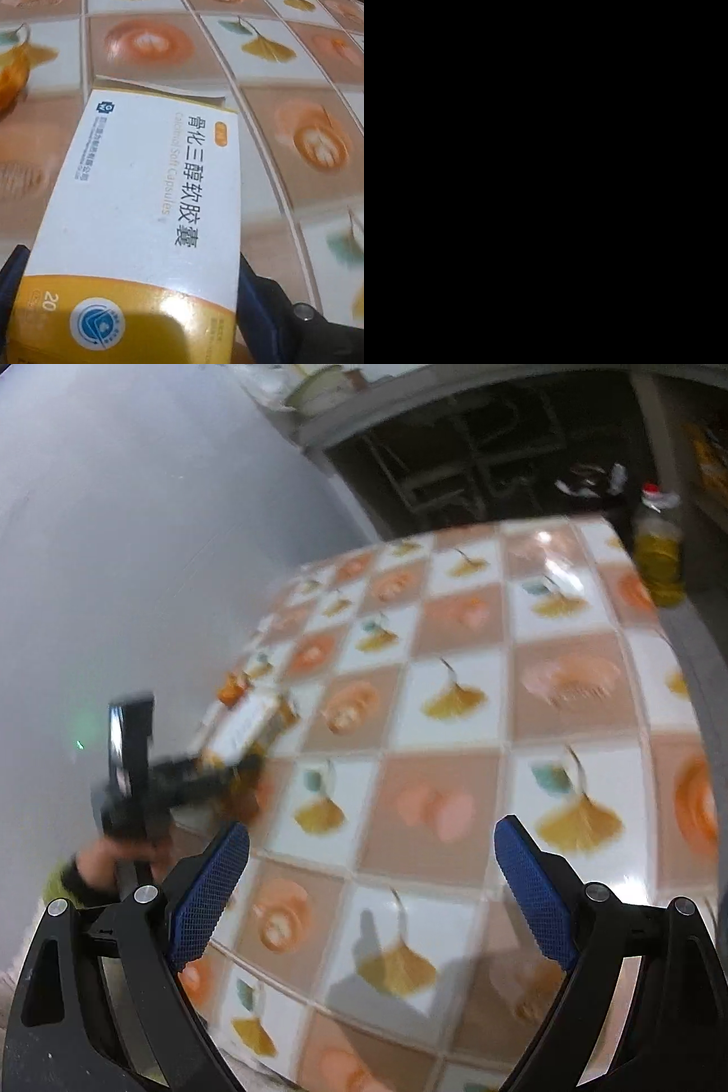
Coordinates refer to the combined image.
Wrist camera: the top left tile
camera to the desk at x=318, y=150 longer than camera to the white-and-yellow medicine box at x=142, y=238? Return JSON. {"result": true}
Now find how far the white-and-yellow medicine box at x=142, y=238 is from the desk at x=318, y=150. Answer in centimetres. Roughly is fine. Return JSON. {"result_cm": 14}
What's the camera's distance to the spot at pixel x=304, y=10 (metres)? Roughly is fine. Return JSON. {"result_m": 0.29}
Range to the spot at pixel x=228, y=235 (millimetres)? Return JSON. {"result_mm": 102}
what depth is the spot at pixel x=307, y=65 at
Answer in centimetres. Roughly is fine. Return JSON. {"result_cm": 23}
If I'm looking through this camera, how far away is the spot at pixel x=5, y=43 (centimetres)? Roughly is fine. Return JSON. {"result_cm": 18}
